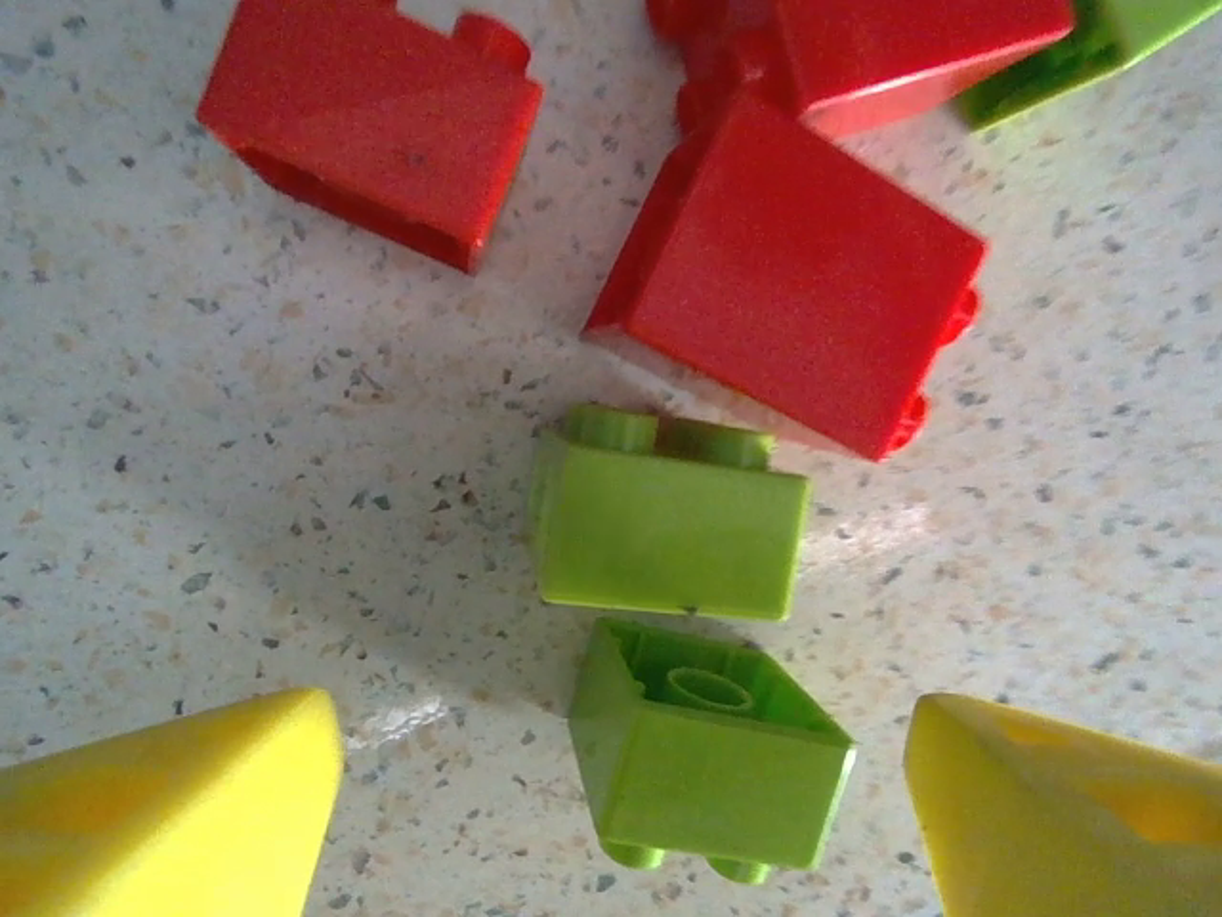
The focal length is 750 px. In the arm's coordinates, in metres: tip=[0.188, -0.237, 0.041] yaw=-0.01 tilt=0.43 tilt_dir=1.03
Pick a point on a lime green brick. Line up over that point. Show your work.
Lime green brick: pixel (707, 746)
Going straight down, the gripper lands at: (620, 728)
Gap right in the image ≈ 0.011 m
Gap up in the image ≈ -0.003 m
Image right, in the arm's axes = (cos(yaw), sin(yaw)) = (cos(-0.01), sin(-0.01)) = (1.000, -0.010)
Image up, in the arm's axes = (-sin(yaw), cos(yaw)) = (0.010, 1.000)
Move = gap right × image right + gap up × image up = 0.011 × (1.000, -0.010) + (-0.003) × (0.010, 1.000) = (0.011, -0.003) m
Goal = tip + move = (0.188, -0.237) + (0.011, -0.003) = (0.199, -0.240) m
Distance to move = √(0.011² + (-0.003)²) = 0.011 m
Already lined up (within 0.02 m)? 0.011 < 0.02, so yes
